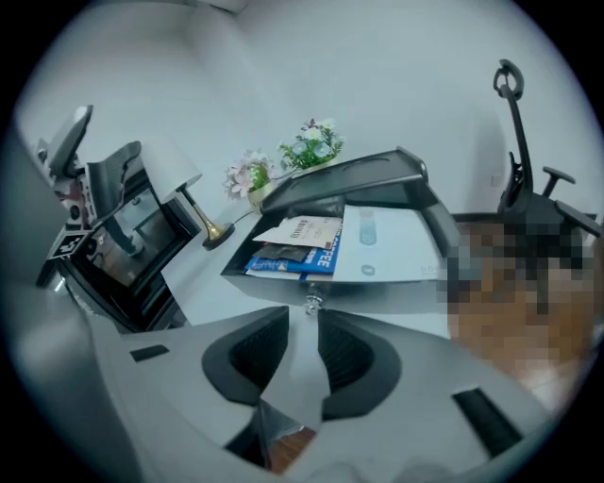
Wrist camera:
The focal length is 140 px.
<question>Give me the depth of pixel [343, 239].</question>
<answer>14.5 cm</answer>
<question>Distance between the small metal knob seen at [312, 302] and pixel [395, 152] please</question>
<answer>27.7 cm</answer>
<question>Which is closer to where the photo was taken from, the small metal knob seen at [312, 302] or pixel [227, 154]?</question>
<answer>the small metal knob seen at [312, 302]</answer>
